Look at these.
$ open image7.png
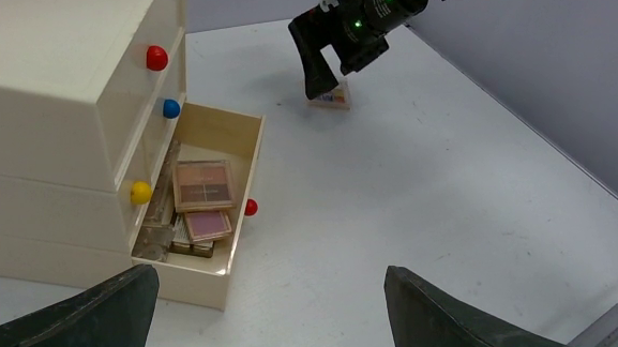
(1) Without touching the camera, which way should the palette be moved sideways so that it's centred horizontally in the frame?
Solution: right
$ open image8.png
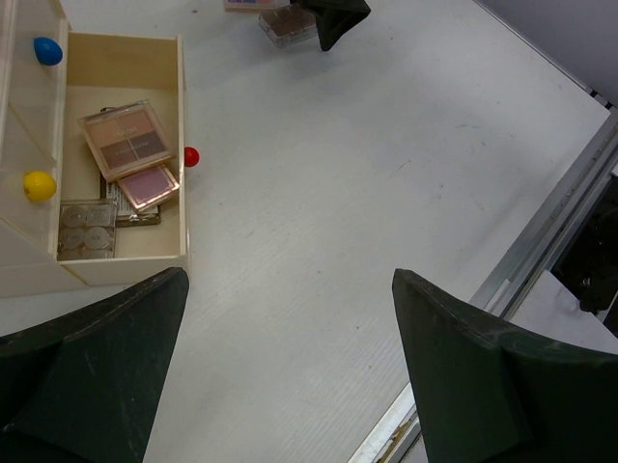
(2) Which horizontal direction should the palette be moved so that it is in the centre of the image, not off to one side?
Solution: right
